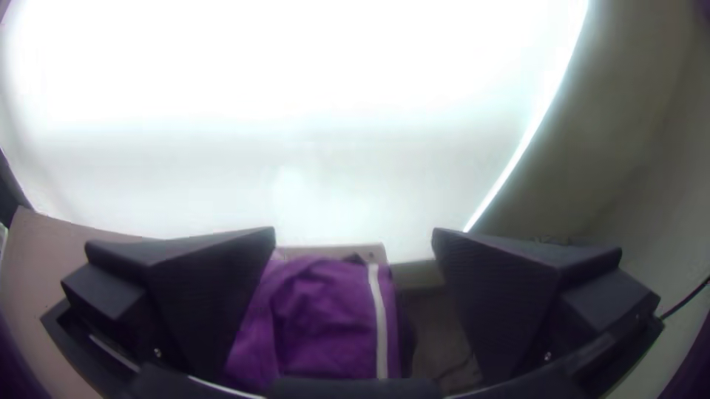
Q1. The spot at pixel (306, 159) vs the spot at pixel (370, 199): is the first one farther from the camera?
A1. no

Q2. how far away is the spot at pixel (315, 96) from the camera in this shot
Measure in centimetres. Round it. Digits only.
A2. 33

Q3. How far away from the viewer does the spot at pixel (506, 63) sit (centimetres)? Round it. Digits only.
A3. 31

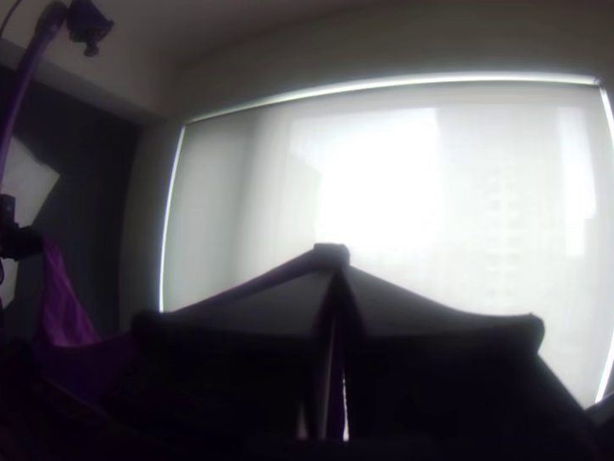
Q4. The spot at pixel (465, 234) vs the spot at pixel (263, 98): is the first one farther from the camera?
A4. no

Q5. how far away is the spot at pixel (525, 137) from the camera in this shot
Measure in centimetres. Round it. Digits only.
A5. 65

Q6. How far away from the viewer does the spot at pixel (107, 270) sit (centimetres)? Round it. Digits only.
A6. 159

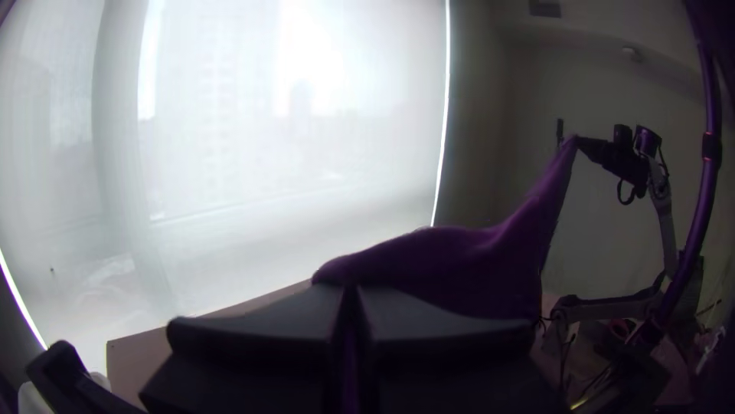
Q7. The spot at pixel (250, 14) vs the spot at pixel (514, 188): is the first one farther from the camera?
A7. no

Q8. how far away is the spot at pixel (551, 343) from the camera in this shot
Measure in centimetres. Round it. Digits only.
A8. 46

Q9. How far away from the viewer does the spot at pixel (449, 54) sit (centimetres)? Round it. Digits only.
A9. 110

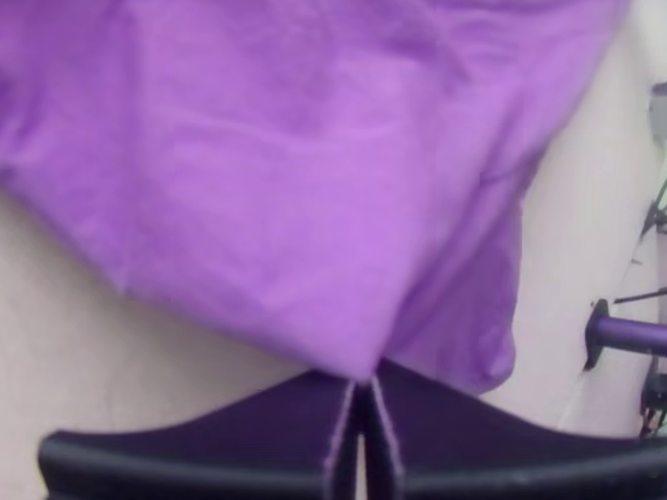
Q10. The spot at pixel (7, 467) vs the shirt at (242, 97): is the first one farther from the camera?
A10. no

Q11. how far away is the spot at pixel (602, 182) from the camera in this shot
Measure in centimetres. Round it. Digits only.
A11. 36

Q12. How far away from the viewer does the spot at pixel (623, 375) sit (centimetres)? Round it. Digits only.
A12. 47

